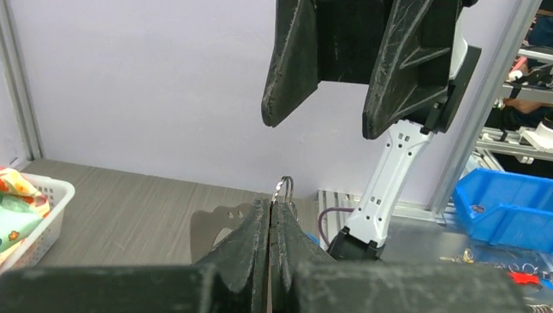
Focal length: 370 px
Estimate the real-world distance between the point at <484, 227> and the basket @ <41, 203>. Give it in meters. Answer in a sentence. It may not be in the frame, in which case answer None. distance from the point at <484, 227> to the basket @ <41, 203> is roughly 0.904 m
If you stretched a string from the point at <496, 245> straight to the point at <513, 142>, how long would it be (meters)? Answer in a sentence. The estimated distance from the point at <513, 142> to the point at <496, 245> is 0.639 m.
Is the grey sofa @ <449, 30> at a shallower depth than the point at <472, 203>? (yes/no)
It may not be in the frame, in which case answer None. None
